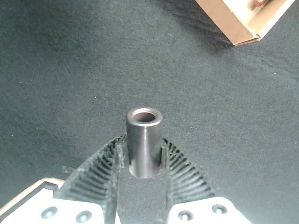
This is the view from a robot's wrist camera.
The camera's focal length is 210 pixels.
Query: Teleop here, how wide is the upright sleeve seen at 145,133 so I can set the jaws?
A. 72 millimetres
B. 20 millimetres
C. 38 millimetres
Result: B. 20 millimetres
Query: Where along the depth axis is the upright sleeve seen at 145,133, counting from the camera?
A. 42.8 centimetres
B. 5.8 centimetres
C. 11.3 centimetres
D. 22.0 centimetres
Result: C. 11.3 centimetres
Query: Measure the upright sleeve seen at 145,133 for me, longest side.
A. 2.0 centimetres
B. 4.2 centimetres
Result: B. 4.2 centimetres
